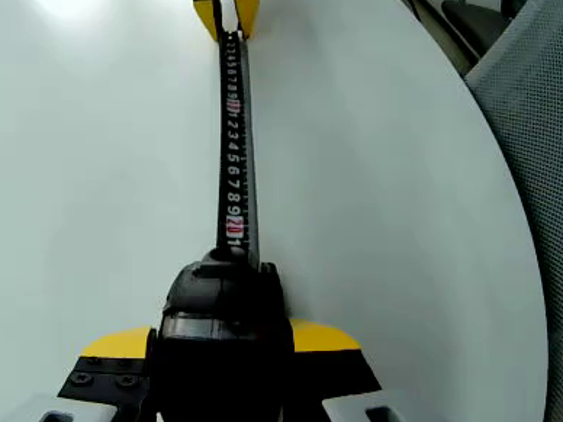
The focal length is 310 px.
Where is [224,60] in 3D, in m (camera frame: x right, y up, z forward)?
(-0.048, 0.134, 0.247)

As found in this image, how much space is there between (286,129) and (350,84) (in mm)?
78

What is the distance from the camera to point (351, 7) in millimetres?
310

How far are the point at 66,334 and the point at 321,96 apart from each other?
26.0 cm

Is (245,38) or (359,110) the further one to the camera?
(245,38)

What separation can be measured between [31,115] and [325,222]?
30.4cm

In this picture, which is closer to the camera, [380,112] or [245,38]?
[380,112]

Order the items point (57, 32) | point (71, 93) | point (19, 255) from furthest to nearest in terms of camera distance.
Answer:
point (57, 32) → point (71, 93) → point (19, 255)

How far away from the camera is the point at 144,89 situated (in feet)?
0.79

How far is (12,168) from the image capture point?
0.658ft

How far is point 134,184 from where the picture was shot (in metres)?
0.20

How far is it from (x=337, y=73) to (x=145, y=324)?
0.25 metres

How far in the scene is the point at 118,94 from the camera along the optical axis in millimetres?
237

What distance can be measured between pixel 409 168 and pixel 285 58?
0.489ft

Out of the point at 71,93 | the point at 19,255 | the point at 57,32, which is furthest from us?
the point at 57,32

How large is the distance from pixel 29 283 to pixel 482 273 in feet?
1.05

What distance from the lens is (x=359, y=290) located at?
6.95 inches

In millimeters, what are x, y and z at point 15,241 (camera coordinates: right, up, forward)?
(-204, -31, 174)

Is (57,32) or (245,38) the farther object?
(57,32)

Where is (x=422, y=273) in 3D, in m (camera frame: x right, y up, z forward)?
(0.092, -0.041, 0.181)

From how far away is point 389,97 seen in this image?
0.24 metres

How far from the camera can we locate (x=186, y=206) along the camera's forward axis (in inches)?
7.65

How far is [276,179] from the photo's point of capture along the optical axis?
0.672ft
